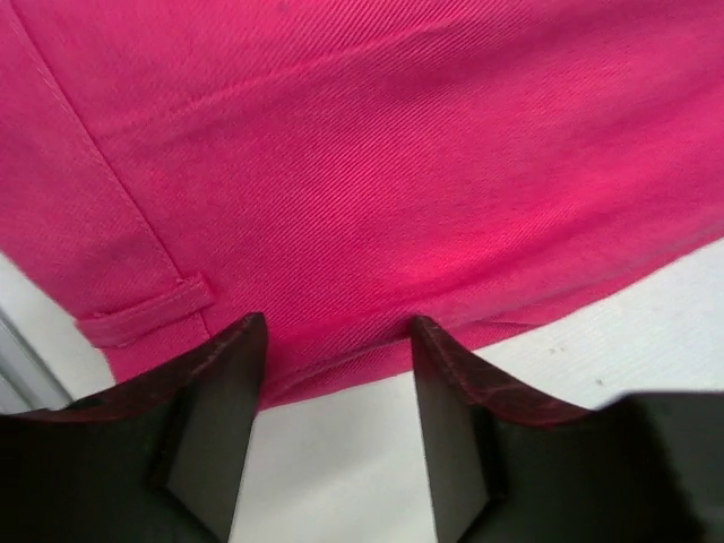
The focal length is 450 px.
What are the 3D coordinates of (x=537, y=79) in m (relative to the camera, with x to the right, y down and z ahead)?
(0.064, -0.068, 0.152)

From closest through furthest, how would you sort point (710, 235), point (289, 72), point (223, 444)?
point (223, 444) → point (289, 72) → point (710, 235)

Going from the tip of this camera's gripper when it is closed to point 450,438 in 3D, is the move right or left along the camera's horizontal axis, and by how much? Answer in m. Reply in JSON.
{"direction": "right", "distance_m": 0.025}

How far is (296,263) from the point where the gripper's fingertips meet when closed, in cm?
2.6

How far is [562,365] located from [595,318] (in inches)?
1.10

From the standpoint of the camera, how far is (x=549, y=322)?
20.1 centimetres

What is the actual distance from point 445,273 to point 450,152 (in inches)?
1.73

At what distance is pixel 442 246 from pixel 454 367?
0.255ft

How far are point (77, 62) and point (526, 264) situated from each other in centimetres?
15.9

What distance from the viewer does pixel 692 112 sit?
17.2 centimetres

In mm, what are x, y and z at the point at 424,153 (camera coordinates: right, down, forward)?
(24, -42, 151)

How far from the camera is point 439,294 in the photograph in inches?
6.43

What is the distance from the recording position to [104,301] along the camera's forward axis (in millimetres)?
146

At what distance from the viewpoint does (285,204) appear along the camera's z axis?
0.478 feet

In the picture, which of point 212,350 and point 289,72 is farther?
point 289,72

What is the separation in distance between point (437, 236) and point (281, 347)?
0.070 m

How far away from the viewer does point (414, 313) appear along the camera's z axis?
0.159 metres

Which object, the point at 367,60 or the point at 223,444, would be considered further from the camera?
the point at 367,60

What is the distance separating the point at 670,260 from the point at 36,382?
0.936 feet

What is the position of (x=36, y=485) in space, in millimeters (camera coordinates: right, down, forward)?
(-36, 24, 49)

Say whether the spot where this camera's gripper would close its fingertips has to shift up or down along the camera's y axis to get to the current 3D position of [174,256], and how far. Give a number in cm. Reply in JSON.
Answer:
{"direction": "up", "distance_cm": 2.3}

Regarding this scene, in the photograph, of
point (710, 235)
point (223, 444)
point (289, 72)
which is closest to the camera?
point (223, 444)

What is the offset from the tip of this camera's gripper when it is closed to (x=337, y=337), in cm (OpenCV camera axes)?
(0.0, 0.5, 0.6)

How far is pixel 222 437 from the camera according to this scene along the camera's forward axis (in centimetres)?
10.4

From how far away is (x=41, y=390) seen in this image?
7.34 inches

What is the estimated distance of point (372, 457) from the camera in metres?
0.216

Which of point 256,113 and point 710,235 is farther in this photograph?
point 710,235
